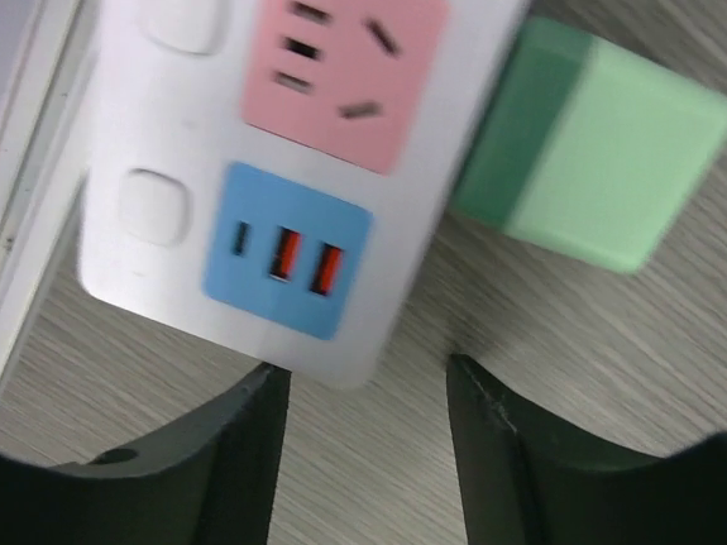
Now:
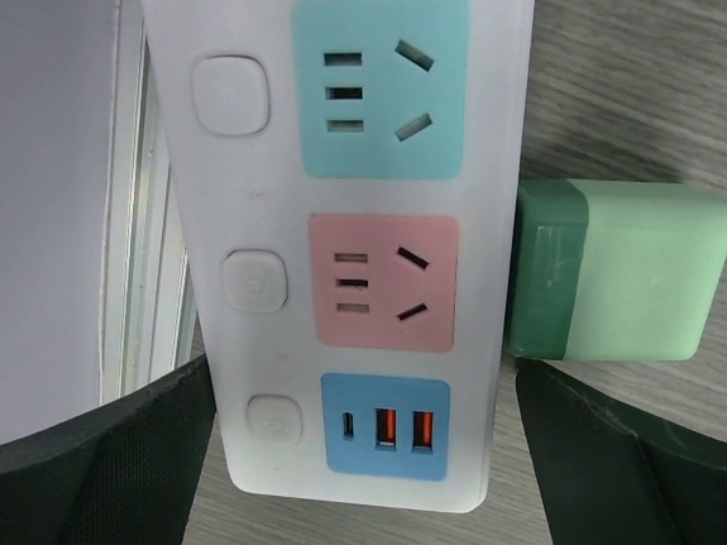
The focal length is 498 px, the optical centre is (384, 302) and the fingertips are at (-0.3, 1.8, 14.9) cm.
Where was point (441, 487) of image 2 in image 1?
[326, 348]
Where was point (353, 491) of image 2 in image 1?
[222, 327]
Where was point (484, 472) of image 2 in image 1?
[382, 342]
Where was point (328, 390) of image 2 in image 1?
[230, 185]
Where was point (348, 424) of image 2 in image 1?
[240, 238]
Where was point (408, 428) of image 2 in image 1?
[308, 262]
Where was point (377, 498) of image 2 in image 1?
[247, 344]
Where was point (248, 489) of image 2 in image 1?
[97, 294]
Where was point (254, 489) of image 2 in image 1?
[105, 296]
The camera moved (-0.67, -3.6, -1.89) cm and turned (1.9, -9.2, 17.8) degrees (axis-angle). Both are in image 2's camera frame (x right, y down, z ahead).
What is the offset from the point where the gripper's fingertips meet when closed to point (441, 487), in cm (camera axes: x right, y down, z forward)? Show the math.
Match in image 1: (326, 348)
Lens distortion: small
Without the rotation = (326, 348) rotated by (-1.9, 9.2, -17.8) degrees = (424, 368)
Disparity in y = 368 - 487 = -119 px
Pixels from centre = 368 - 302 = 66 px
Depth = (focal length × move down - pixels from centre × move ahead) / disparity = (498 × (-3.6) - 66 × (-1.89)) / (-119) = (-1792.8 - (-124.74)) / (-119) = -1668.06 / (-119) = 14.0 cm
Right of the camera = (x - centre x) × depth / focal length = (441 - 384) × 14.0 / 498 = 1.6 cm
Down from the camera = (y - centre y) × depth / focal length = (487 - 302) × 14.0 / 498 = 5.2 cm
From the fingertips = (right, down, depth) - fingertips = (1.6, 5.2, 14.0) - (-0.3, 1.8, 14.9) = (1.9, 3.4, -0.9) cm
Between the fingers? maybe
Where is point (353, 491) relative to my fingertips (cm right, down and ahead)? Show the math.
Match in image 1: (222, 327)
Lens distortion: small
Without the rotation = (222, 327) rotated by (-1.9, 9.2, -17.8) degrees = (322, 377)
Disparity in y = 377 - 491 = -114 px
Pixels from centre = 377 - 302 = 75 px
Depth = (focal length × move down - pixels from centre × move ahead) / disparity = (498 × (-3.6) - 75 × (-1.89)) / (-114) = (-1792.8 - (-141.75)) / (-114) = -1651.05 / (-114) = 14.5 cm
Right of the camera = (x - centre x) × depth / focal length = (353 - 384) × 14.5 / 498 = -0.9 cm
Down from the camera = (y - centre y) × depth / focal length = (491 - 302) × 14.5 / 498 = 5.5 cm
From the fingertips = (right, down, depth) - fingertips = (-0.9, 5.5, 14.5) - (-0.3, 1.8, 14.9) = (-0.6, 3.7, -0.4) cm
Between the fingers? no
